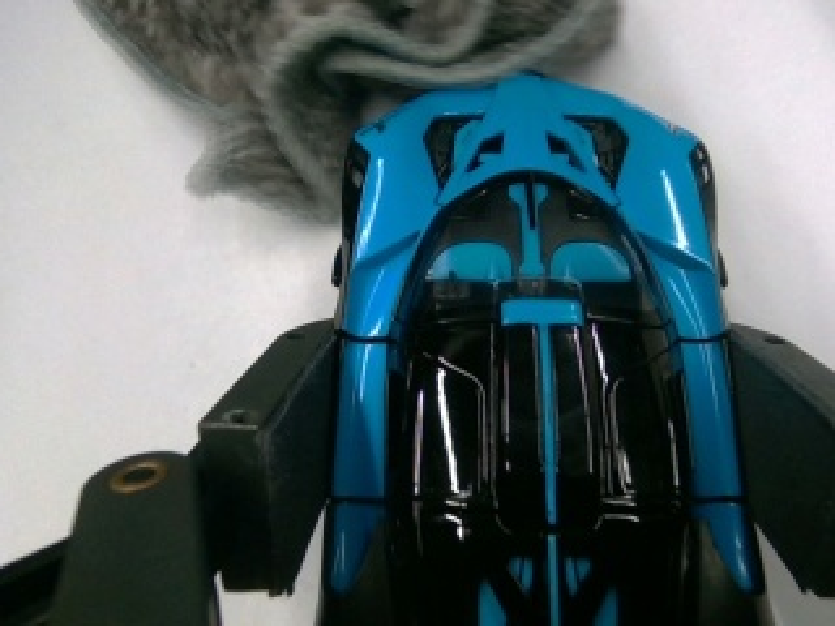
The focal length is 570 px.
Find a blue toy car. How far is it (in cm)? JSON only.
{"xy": [536, 476], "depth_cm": 7.3}
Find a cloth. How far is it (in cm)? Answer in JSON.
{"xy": [280, 66], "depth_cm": 11.3}
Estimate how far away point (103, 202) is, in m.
0.139
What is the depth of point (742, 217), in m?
0.126
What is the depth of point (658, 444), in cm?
7.6
